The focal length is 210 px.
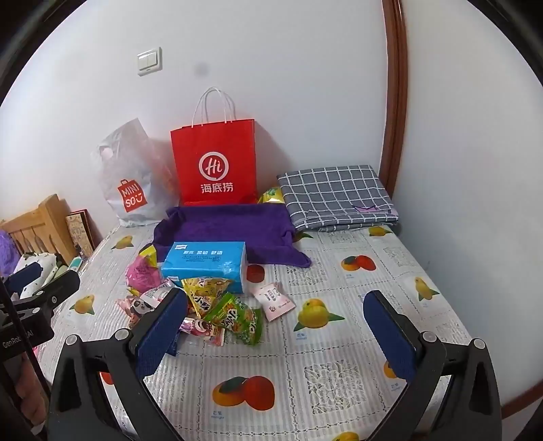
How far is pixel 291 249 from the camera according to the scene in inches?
16.69

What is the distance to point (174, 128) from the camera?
55.1cm

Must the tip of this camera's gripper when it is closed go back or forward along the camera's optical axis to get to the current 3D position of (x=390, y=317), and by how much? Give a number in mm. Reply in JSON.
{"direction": "back", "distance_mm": 54}

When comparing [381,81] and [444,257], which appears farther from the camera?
[381,81]

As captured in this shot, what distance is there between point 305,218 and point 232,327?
0.34 m

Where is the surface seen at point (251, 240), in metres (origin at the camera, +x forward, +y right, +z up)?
(0.500, -0.057, -0.024)

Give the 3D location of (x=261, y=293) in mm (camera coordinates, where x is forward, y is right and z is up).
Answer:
(354, -25, -110)

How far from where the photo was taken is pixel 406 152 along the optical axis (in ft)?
1.88

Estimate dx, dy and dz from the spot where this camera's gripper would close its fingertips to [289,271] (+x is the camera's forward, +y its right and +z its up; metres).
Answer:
(0.287, 0.027, -0.047)

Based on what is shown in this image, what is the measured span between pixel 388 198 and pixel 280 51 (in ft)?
1.88

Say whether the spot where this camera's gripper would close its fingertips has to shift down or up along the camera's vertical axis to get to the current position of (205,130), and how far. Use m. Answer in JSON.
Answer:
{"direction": "up", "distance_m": 0.297}

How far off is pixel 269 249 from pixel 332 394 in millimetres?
295

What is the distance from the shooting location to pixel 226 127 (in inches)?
18.93

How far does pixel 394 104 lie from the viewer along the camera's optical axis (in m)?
0.52

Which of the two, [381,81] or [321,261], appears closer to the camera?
[321,261]

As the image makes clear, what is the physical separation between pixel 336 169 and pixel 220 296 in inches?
21.39

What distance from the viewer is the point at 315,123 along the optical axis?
59.4 cm

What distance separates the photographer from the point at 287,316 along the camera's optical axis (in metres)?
0.33

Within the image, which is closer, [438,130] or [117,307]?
[117,307]

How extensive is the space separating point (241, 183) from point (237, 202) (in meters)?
0.06

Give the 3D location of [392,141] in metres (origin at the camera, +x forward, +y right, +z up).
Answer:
(0.598, 0.407, 0.311)

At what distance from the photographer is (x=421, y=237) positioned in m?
0.56

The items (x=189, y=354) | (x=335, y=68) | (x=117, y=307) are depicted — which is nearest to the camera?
(x=189, y=354)

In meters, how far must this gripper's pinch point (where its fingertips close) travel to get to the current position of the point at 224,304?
0.18

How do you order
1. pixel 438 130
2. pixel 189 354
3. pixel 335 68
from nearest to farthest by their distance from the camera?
pixel 189 354
pixel 438 130
pixel 335 68

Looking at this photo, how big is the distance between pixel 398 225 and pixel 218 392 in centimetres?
74.3

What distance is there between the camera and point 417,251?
0.57 m
